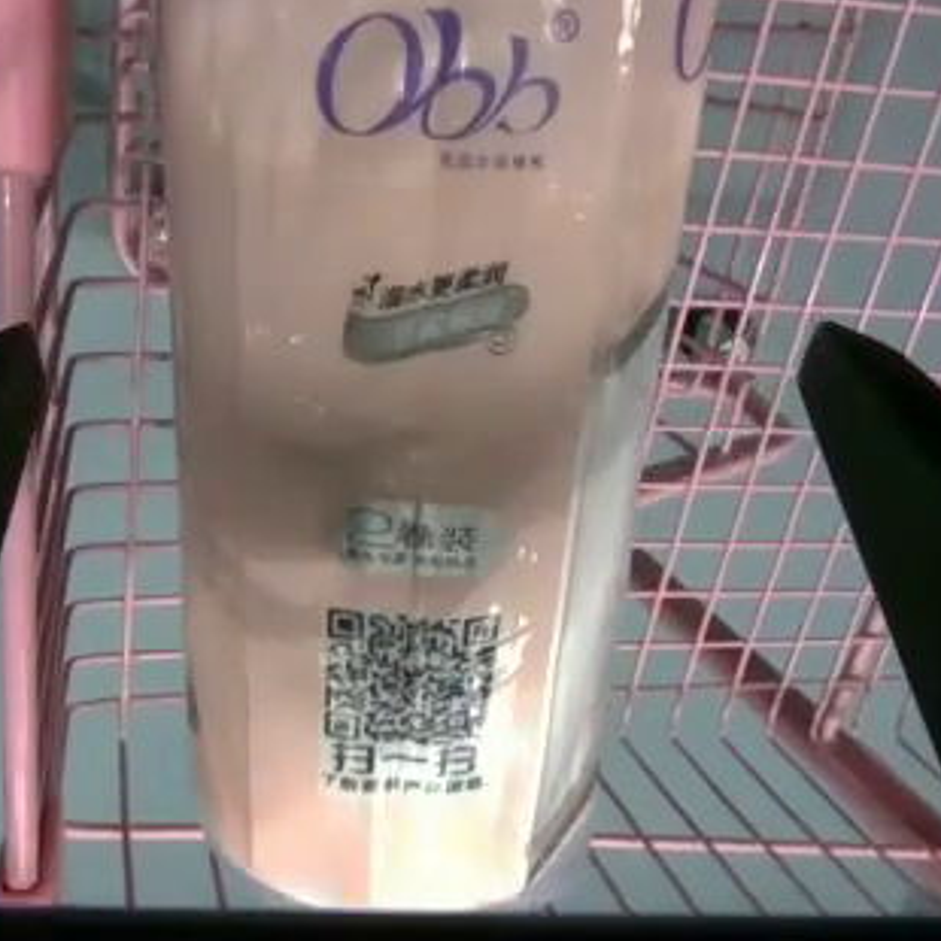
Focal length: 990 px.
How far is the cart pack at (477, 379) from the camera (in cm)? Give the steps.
True size ≈ 7.0 cm
Edges: (177, 379), (648, 379)
Apparent size = 648 - 177 = 471 px
Distance from the camera = focal length × true size / apparent size = 990 × 7.0 / 471 = 14.7 cm
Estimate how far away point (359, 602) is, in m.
0.148
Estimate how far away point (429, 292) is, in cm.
12.7
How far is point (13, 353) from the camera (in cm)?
12.3
